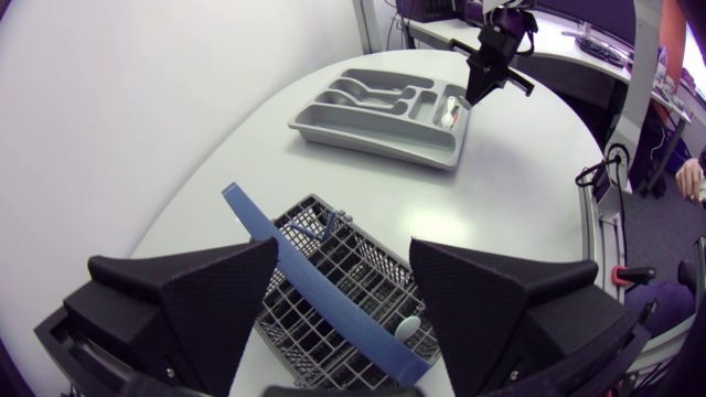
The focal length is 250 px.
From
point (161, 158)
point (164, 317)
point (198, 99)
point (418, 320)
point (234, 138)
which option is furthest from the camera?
point (234, 138)

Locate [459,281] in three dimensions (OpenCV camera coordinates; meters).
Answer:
(0.035, 0.031, 0.065)

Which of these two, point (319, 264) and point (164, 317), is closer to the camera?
point (164, 317)

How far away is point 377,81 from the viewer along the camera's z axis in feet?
2.12

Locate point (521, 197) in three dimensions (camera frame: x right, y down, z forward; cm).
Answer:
(30.6, 3.1, 35.0)

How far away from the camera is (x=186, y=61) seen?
50.5cm

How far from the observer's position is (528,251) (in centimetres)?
28.7

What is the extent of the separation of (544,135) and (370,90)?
17.65 inches

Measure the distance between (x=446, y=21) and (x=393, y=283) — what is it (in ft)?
4.44

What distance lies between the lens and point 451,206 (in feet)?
1.23

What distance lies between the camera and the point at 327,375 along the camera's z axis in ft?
0.52

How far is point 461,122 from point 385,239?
284mm

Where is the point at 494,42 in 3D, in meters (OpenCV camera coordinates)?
(0.226, -0.204, 0.280)

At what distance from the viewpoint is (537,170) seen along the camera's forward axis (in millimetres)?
373

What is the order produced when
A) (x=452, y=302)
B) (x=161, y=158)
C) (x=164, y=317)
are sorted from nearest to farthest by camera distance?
(x=164, y=317)
(x=452, y=302)
(x=161, y=158)

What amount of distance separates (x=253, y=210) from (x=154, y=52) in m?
0.56

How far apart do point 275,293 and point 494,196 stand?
14.28 inches

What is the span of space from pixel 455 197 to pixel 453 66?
20.58 inches

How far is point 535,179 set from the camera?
36.2cm

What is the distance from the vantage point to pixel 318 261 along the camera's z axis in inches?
9.34

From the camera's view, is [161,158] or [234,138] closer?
[161,158]

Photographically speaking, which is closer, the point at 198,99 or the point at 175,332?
the point at 175,332

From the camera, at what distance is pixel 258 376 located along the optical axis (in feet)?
0.84
